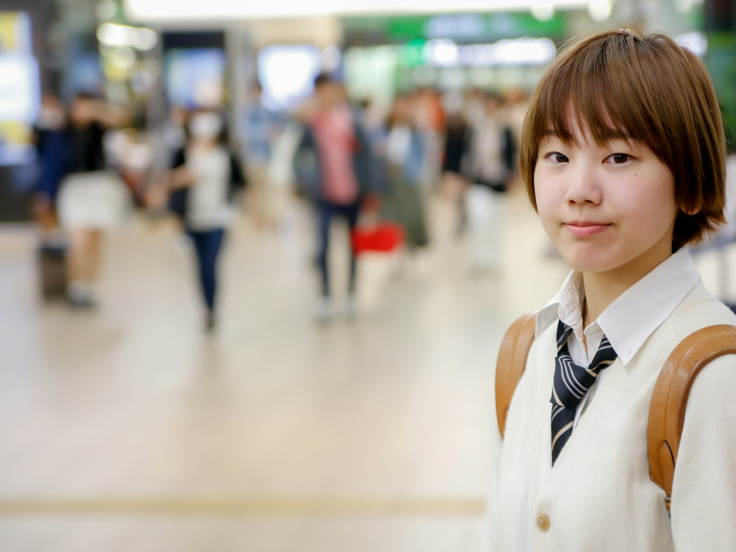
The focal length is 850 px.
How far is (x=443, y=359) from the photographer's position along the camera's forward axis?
5.89 metres

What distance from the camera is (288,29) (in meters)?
18.1

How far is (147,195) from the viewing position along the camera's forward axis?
1556 cm

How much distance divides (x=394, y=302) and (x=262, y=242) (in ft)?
16.3

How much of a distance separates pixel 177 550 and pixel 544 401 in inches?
94.5

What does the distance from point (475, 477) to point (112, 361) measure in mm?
3268

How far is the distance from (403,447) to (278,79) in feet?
48.5

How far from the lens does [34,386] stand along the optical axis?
5496 millimetres

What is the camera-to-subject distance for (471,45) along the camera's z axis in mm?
23098

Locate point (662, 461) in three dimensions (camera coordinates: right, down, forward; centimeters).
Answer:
(33, 21, 95)

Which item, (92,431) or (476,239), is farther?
(476,239)

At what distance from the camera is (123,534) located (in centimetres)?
334

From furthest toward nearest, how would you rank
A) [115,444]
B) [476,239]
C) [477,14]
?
[477,14]
[476,239]
[115,444]

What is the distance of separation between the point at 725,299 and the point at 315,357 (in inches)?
110

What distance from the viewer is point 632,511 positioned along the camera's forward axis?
3.21ft

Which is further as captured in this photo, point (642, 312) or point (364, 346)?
point (364, 346)

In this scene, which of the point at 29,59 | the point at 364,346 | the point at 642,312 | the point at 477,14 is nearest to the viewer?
the point at 642,312

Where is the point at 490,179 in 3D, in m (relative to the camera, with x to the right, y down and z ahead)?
(1.40, -1.10, 9.62)

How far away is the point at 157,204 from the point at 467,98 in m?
10.1

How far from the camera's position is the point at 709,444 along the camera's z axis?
91cm

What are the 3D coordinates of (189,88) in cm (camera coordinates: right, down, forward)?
(-341, -358, 1623)

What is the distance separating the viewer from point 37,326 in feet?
23.9
